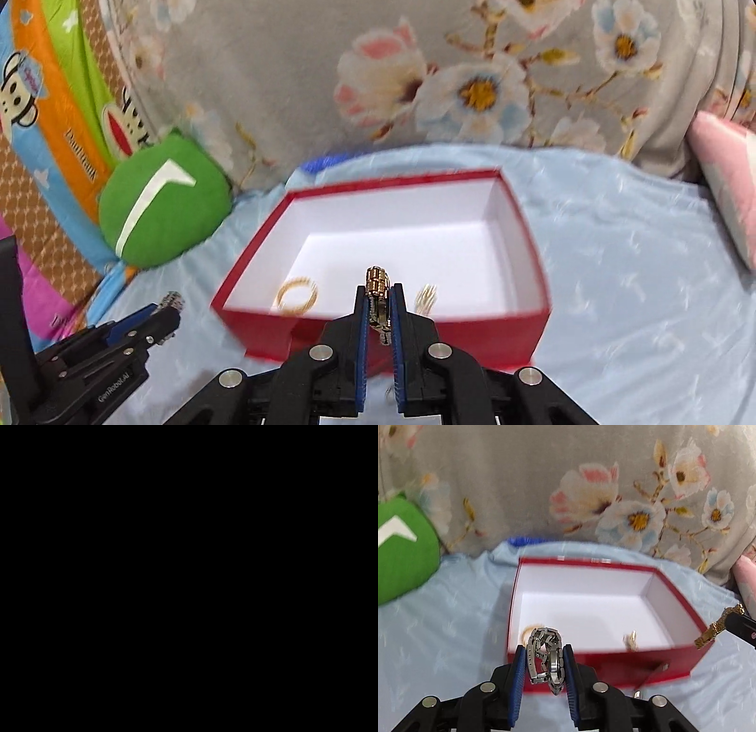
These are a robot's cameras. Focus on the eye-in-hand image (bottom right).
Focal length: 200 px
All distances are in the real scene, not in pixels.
* **the spot at pixel (697, 624) → the spot at pixel (499, 661) length:** 353 mm.
* **the spot at pixel (507, 723) → the spot at pixel (500, 542) length:** 534 mm.
* **the spot at pixel (489, 588) → the spot at pixel (643, 683) length:** 365 mm.
* **farther object (the spot at pixel (629, 545) | the spot at pixel (643, 683)):** The spot at pixel (629, 545).
